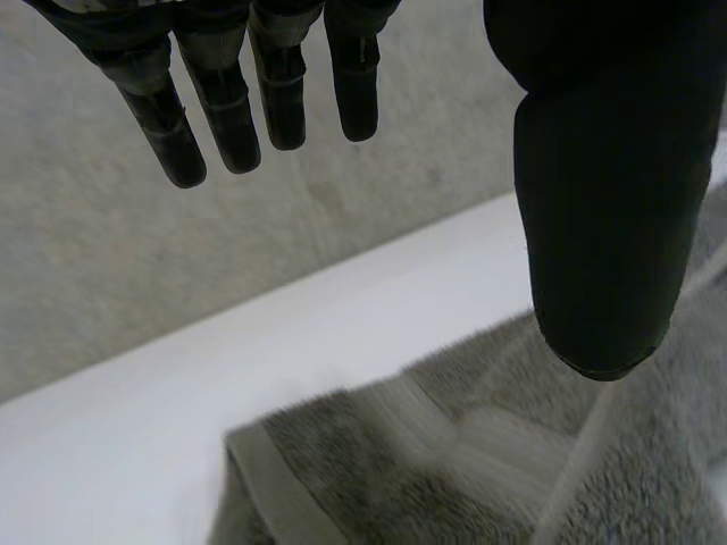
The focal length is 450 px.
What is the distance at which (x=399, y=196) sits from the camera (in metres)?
0.686

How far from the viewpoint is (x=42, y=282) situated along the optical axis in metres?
0.533

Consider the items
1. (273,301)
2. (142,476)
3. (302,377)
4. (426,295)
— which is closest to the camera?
(142,476)

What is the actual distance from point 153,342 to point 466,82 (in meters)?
0.595

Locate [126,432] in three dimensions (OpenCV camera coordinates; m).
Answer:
(-0.210, 0.138, 0.390)

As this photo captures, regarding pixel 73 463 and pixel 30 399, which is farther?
pixel 30 399

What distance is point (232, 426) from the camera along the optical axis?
1.157 ft

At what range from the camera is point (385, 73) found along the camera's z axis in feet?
2.116

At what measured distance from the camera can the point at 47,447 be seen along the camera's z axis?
40.3 cm

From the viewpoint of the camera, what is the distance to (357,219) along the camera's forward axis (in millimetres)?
667

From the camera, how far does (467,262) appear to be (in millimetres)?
524

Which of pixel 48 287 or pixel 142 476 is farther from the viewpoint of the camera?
pixel 48 287

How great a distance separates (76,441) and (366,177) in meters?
0.474

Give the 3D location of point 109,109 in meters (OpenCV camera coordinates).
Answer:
(-0.305, -0.200, 0.528)

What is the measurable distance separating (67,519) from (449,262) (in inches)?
16.90

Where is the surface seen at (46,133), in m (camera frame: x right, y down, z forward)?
(-0.367, -0.165, 0.509)

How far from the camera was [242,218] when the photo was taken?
0.605 m

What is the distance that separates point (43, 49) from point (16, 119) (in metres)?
0.085

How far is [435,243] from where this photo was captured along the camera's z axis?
61.9 centimetres

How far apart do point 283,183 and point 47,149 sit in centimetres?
27.7

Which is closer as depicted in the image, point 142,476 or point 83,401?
point 142,476

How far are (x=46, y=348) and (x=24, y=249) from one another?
123mm

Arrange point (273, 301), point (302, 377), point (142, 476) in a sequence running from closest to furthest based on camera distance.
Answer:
point (142, 476) → point (302, 377) → point (273, 301)
